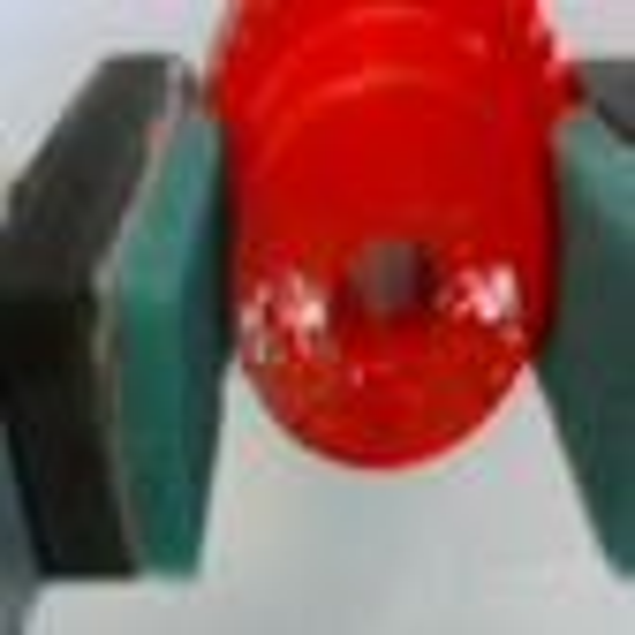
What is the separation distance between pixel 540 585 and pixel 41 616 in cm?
38.5

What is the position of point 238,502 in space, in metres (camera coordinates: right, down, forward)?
(-0.053, 0.119, 0.358)

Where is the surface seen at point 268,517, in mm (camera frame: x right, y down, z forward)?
(-35, 131, 364)

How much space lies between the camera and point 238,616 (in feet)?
1.300

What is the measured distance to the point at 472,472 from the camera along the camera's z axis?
0.367 m

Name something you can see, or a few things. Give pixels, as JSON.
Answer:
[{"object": "red gear", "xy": [381, 268]}]

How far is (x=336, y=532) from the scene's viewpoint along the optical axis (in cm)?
37.4

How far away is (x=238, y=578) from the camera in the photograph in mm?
384

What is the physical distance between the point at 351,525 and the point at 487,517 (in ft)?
0.318

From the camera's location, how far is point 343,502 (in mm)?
366

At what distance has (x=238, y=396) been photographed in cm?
33.7

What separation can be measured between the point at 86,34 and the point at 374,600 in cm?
43.1

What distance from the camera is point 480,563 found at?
0.392 meters

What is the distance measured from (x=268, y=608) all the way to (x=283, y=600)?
0.014 metres

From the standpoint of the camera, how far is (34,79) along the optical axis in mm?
319
